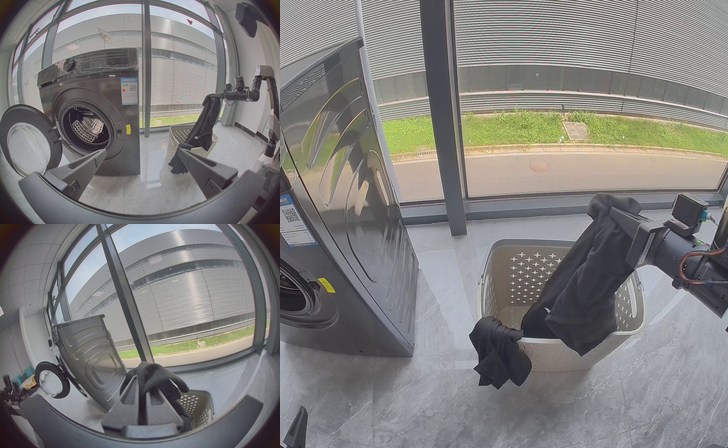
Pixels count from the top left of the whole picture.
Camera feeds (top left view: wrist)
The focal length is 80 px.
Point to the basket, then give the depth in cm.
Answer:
[179,135], 65.7 cm

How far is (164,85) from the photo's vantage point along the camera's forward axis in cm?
95.8

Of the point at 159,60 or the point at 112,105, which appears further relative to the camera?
the point at 159,60

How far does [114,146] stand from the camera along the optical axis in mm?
397

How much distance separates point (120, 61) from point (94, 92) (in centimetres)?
16.0

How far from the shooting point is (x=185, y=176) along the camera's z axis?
0.480 metres

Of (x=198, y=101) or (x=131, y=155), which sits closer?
(x=131, y=155)

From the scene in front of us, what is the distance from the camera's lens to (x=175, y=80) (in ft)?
3.118

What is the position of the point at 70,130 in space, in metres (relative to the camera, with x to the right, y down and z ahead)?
(-0.448, 0.120, 0.387)

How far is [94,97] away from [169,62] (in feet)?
3.252

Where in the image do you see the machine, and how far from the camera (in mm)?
(96, 86), 279 mm

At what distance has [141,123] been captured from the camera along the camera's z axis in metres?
1.106

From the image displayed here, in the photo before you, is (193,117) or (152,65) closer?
(152,65)

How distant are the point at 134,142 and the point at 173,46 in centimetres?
118.4

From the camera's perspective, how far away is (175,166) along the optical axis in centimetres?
41.4

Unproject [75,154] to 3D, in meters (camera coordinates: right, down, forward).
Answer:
(-0.443, 0.291, 0.388)

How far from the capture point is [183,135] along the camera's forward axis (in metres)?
0.653

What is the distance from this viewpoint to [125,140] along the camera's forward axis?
0.386 meters

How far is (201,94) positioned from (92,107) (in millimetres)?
1504
